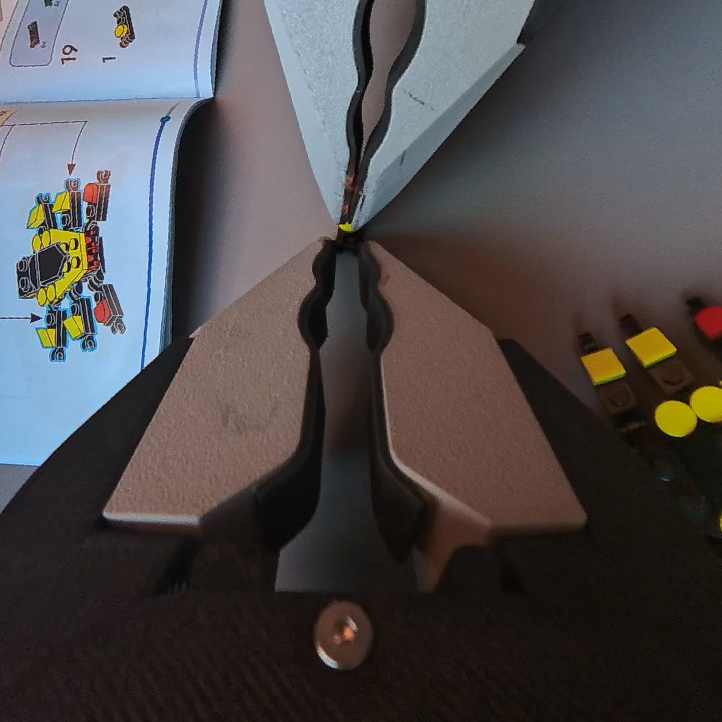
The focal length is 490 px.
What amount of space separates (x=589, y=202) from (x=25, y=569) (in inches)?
6.15

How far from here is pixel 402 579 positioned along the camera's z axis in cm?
14.2

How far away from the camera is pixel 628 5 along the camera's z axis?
0.15 metres

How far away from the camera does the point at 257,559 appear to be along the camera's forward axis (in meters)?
0.08

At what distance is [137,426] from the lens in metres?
0.08

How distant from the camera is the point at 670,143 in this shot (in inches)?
5.67

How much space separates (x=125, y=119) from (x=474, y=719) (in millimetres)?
169

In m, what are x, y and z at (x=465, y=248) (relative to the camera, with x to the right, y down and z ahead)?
(0.032, -0.036, 0.148)

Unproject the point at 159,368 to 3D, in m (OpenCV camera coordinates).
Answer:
(-0.036, 0.000, 0.088)

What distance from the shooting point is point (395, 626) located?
0.06 m

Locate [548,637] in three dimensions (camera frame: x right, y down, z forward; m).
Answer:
(0.019, 0.027, 0.055)

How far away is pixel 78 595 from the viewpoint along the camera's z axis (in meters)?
0.06

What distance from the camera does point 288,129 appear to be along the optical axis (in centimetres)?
15.8

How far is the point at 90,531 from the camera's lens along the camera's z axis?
0.07 metres
